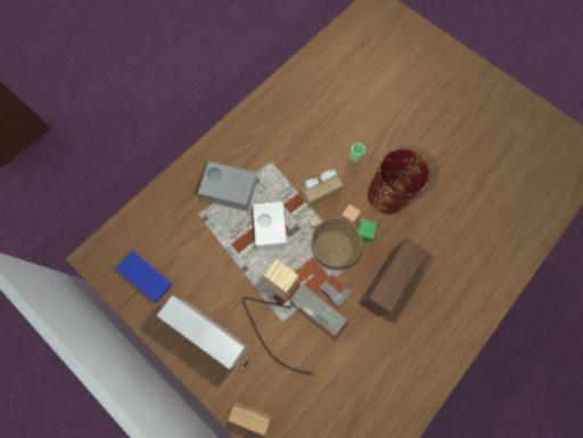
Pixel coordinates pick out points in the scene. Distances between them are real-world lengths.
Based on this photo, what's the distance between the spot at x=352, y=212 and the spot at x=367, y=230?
approximately 69 millimeters
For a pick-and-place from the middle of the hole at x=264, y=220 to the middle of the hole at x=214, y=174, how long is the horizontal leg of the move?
approximately 209 millimeters
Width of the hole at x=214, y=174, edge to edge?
approximately 44 millimeters
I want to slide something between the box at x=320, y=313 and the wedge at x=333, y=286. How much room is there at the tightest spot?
approximately 18 millimeters
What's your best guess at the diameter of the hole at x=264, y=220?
approximately 42 millimeters
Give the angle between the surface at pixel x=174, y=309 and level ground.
approximately 0°
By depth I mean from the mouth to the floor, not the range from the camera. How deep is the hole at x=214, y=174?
approximately 18 millimeters
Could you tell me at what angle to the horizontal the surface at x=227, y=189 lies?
approximately 0°
